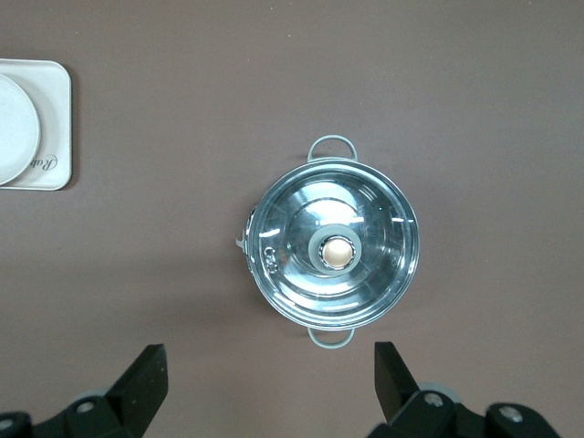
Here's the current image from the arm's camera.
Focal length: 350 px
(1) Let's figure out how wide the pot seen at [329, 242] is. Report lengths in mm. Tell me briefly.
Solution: Somewhere near 246 millimeters.
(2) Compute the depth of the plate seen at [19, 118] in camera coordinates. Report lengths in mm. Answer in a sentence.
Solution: It's about 607 millimeters away.
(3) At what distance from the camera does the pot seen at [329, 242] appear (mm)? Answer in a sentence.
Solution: I'd say 449 millimeters.
